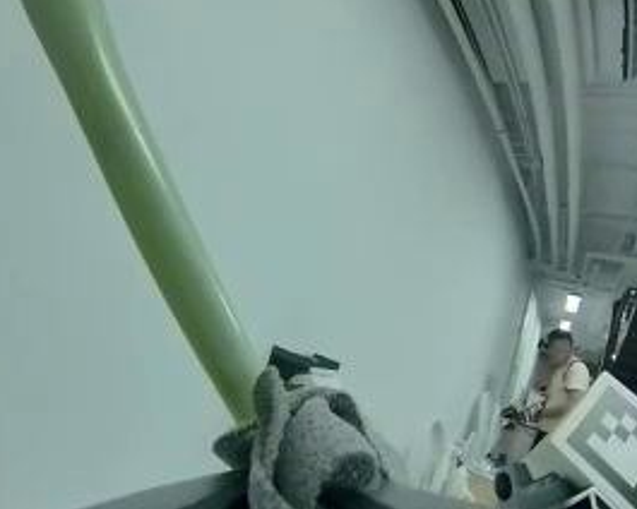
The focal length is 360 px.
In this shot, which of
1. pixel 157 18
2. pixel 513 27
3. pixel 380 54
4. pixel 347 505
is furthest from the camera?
pixel 513 27

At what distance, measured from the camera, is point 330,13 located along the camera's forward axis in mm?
865

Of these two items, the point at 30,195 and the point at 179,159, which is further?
the point at 179,159

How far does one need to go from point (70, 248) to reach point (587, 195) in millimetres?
3701

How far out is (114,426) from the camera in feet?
1.687

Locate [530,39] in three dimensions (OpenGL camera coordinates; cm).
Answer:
(88.1, 89.7, -132.0)

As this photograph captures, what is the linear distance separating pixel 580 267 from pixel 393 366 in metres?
3.702

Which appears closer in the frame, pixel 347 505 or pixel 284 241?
pixel 347 505

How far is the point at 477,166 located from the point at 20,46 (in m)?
2.027

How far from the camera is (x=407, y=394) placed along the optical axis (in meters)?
1.564

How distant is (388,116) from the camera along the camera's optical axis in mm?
1131

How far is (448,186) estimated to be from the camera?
5.316 feet

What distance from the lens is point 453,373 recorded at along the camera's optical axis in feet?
6.995

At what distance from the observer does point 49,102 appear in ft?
1.339

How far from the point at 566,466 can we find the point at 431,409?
1969 mm

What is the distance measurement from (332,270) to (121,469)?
0.689 meters

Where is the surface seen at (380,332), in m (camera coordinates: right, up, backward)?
(0.223, -0.273, -1.256)

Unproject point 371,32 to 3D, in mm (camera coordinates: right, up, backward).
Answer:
(167, 666, -1017)

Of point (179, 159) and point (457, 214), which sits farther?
point (457, 214)

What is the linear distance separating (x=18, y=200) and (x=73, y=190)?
0.080 m

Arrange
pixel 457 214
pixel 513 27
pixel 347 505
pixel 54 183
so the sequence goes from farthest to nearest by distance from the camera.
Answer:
pixel 457 214
pixel 513 27
pixel 54 183
pixel 347 505

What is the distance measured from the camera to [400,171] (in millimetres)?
1227

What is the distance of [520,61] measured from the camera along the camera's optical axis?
5.054 feet
